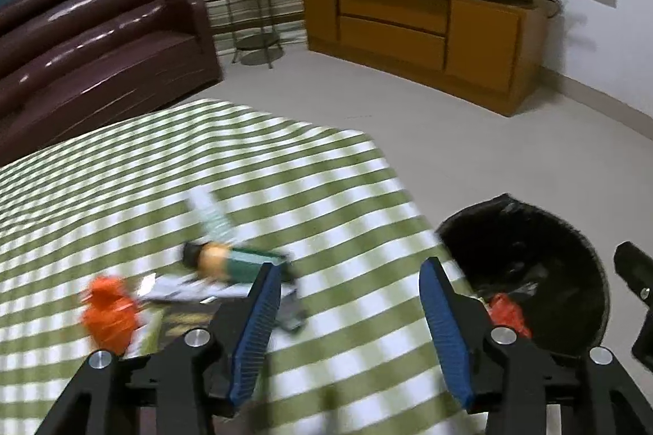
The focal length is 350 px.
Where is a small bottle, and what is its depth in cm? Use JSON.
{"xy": [236, 264], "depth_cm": 17.7}
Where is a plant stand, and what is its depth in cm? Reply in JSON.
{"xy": [264, 39], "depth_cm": 187.1}
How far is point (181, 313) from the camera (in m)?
0.160
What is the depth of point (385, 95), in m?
1.492
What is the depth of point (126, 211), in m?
0.239
